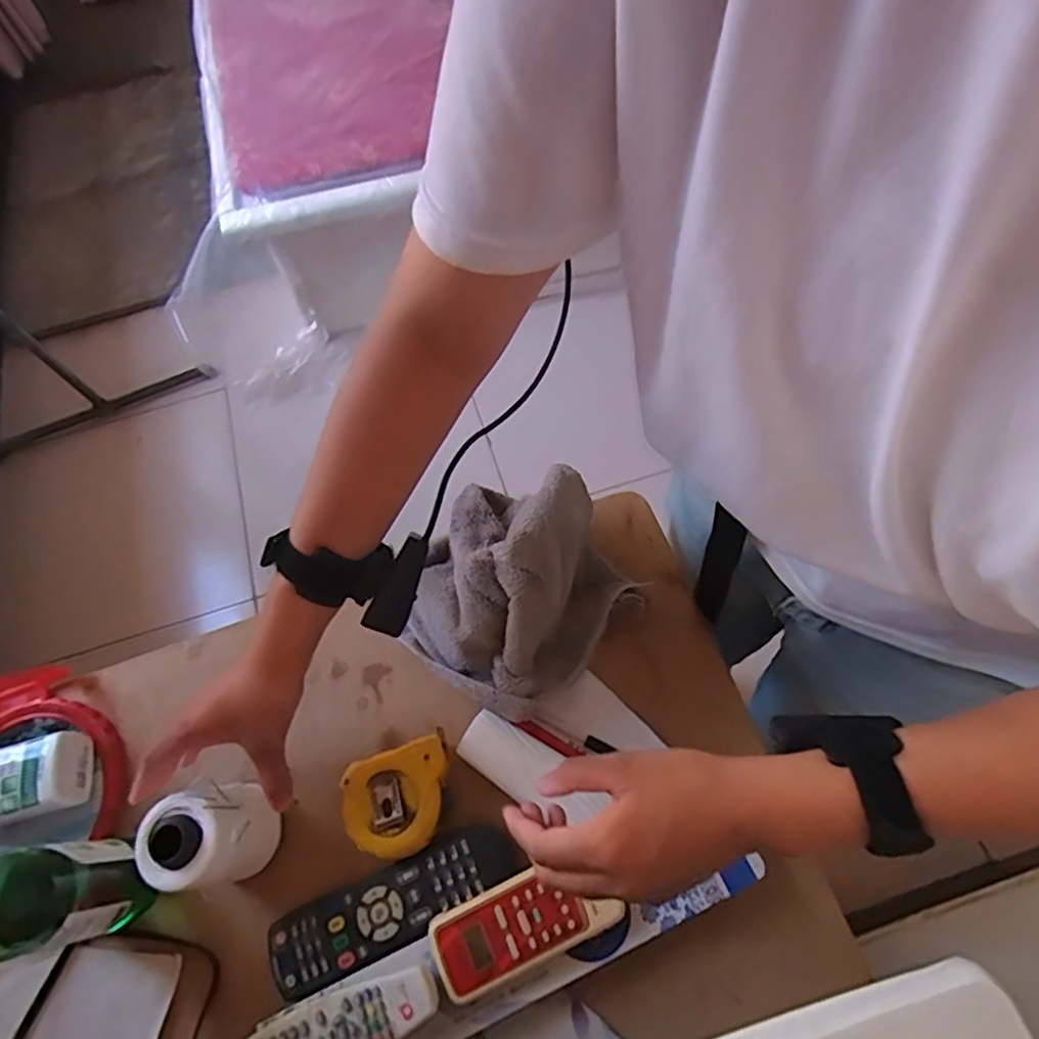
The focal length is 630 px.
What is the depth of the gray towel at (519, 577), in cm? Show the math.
Opposite edges: (581, 475), (445, 678)
Physical size across the line of sight ~ 20.0 cm
Size in pixels = sqrt((581 - 445)**2 + (678 - 475)**2) = 244 px
Depth = focal length * physical size / size in pixels = 630 * 20.0 / 244 = 51.6 cm
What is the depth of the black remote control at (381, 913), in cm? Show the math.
Opposite edges: (271, 970), (517, 845)
Physical size across the line of sight ~ 20.4 cm
Size in pixels = sqrt((517 - 271)**2 + (970 - 845)**2) = 276 px
Depth = focal length * physical size / size in pixels = 630 * 20.4 / 276 = 46.6 cm
